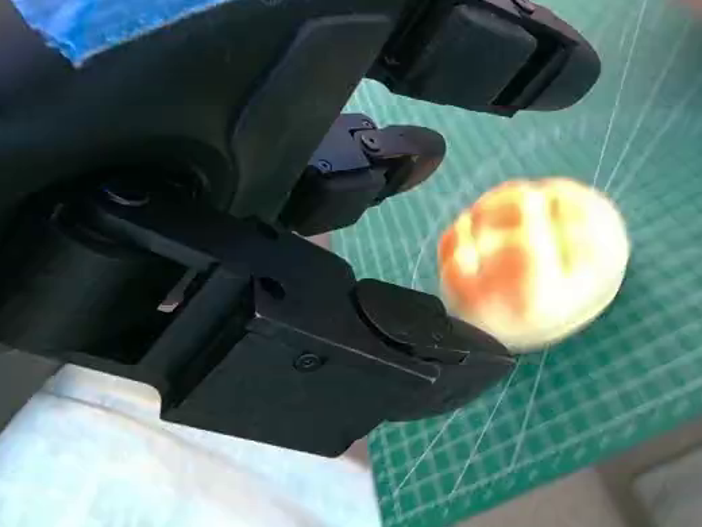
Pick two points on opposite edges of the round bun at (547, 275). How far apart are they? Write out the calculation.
Actual size: about 6.8 cm
Edge pixels: (480, 197), (588, 323)
Apparent size = sqrt((588 - 480)^2 + (323 - 197)^2) = 166 px
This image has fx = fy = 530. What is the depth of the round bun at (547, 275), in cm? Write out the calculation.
Distance from the camera = focal length * actual size / apparent size = 530 * 6.8 / 166 = 21.7 cm
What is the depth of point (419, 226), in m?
0.313
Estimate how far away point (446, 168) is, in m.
0.332
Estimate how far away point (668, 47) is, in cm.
28.9
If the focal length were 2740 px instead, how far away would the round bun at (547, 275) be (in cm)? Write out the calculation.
Distance from the camera = focal length * actual size / apparent size = 2740 * 6.8 / 166 = 112.2 cm
